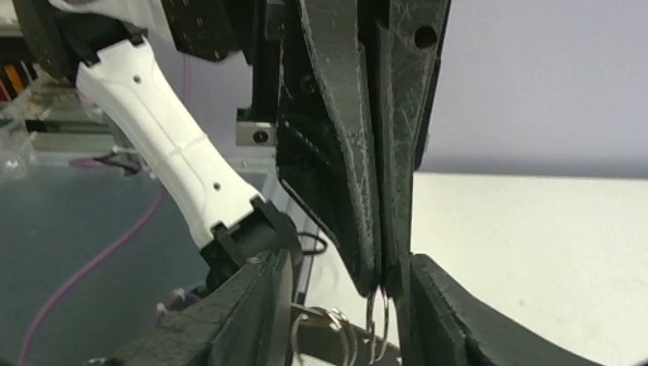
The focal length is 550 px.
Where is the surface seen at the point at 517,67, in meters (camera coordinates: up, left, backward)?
(0.146, -0.244, -0.684)

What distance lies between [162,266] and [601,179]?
59.7cm

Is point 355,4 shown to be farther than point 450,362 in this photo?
Yes

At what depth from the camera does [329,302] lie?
0.62m

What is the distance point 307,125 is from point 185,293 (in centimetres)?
48.7

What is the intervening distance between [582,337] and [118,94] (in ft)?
1.69

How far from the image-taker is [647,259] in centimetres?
62.7

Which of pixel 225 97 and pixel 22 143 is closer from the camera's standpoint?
pixel 225 97

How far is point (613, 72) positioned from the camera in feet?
2.19

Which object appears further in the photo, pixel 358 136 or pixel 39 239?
pixel 39 239

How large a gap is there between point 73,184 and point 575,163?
0.73m

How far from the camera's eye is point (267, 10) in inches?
7.52

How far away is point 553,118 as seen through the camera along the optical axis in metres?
0.72

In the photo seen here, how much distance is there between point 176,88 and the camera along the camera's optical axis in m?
0.78

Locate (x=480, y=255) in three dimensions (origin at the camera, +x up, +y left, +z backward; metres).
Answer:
(-0.088, -0.190, -0.656)

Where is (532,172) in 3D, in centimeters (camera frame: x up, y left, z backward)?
(1.6, -30.3, -78.2)

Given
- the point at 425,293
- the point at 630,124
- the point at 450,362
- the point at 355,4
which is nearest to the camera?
the point at 450,362

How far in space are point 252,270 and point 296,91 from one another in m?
0.09

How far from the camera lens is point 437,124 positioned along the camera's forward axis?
0.75 metres

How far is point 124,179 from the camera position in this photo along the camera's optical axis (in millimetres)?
819

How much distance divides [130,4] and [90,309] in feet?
1.28

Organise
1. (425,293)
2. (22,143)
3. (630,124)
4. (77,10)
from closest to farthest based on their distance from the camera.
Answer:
(425,293) → (77,10) → (630,124) → (22,143)

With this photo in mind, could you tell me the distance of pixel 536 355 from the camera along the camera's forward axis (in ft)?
0.25
